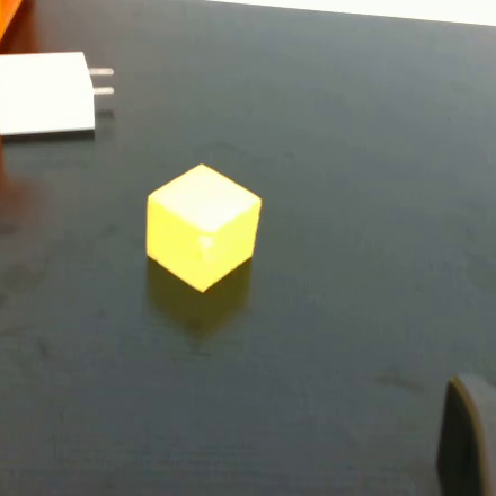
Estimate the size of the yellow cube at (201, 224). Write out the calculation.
Physical span ~ 5.0 cm
Opposite edges: (172, 273), (229, 178)
Span in the image = sqrt((229 - 172)**2 + (273 - 178)**2) = 111 px
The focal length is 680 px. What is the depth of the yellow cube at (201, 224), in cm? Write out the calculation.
Distance from the camera = focal length * physical span / span in the image = 680 * 5.0 / 111 = 30.6 cm
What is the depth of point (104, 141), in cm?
39.2
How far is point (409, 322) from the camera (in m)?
0.307
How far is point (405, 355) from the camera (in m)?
0.292
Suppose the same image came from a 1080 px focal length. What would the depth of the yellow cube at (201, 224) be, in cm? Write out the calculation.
Distance from the camera = focal length * physical span / span in the image = 1080 * 5.0 / 111 = 48.6 cm
